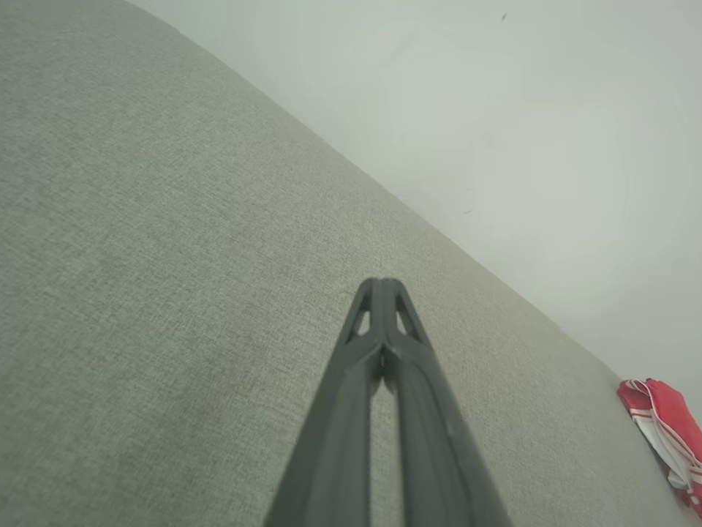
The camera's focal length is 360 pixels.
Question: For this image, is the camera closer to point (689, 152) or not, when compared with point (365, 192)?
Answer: no

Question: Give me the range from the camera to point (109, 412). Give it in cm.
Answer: 14.3 cm

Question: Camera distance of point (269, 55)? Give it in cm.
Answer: 54.1 cm

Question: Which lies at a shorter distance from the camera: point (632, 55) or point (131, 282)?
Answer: point (131, 282)

